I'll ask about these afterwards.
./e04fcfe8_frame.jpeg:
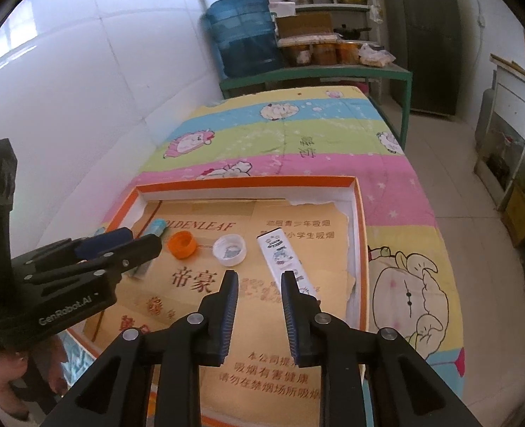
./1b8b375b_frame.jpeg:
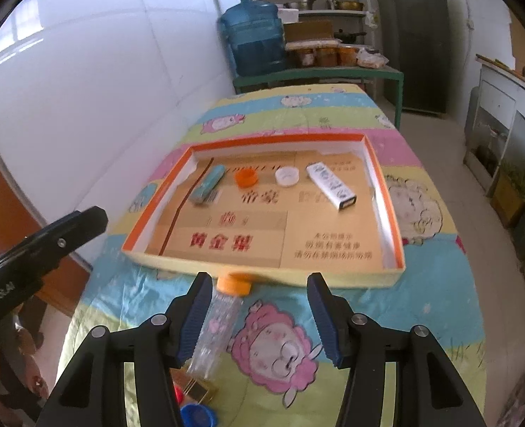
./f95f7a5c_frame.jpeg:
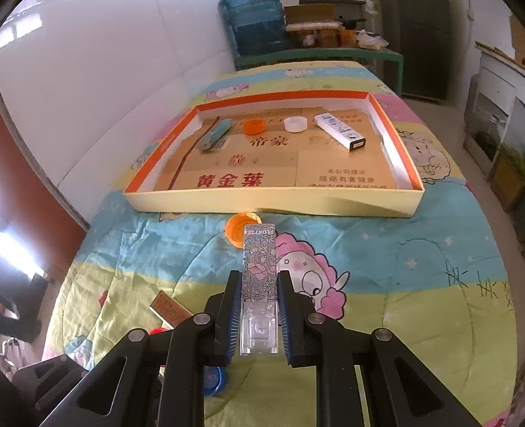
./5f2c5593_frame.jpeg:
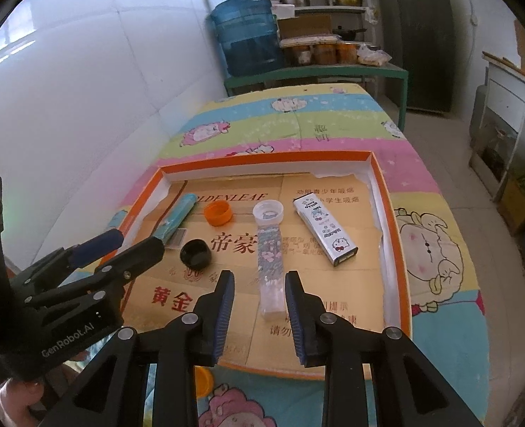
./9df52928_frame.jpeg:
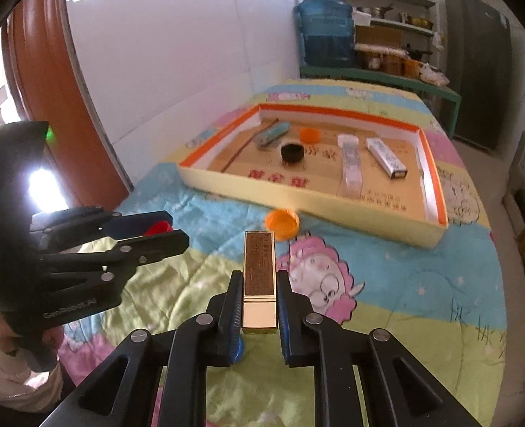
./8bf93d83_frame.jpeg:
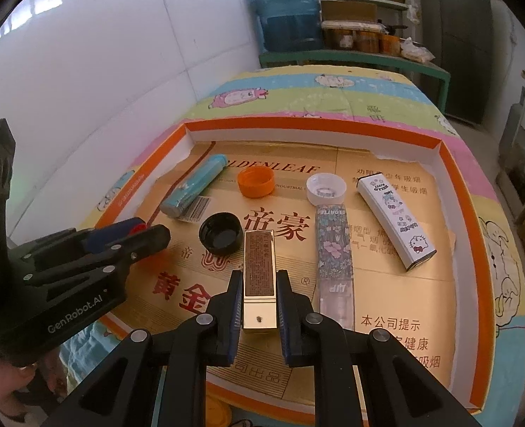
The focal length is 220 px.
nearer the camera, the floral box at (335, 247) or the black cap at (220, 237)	The floral box
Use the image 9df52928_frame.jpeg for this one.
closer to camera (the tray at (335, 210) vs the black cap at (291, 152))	The tray
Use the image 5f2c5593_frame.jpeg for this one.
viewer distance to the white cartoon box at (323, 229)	0.190 meters
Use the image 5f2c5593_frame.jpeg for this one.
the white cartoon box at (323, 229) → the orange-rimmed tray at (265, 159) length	0.124 meters
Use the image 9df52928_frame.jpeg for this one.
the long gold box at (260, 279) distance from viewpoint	0.112 meters
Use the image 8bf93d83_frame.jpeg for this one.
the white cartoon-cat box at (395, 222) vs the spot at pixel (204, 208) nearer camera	The white cartoon-cat box at (395, 222)
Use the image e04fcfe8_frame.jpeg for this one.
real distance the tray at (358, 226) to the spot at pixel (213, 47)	0.960 meters
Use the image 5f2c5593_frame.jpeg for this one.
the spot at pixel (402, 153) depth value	0.270 meters
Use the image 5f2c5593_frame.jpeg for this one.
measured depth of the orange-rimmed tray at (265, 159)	0.267 meters
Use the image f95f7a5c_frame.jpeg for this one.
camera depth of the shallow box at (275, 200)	0.176 meters
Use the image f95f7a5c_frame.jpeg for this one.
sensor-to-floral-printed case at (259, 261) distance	0.126 meters
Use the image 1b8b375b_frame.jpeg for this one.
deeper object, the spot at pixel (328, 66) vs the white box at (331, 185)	The spot at pixel (328, 66)
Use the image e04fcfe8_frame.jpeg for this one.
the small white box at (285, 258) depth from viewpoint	0.178 meters
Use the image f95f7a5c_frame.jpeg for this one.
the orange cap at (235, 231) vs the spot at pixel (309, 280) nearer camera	The spot at pixel (309, 280)
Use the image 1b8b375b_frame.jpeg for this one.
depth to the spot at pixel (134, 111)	0.358 meters
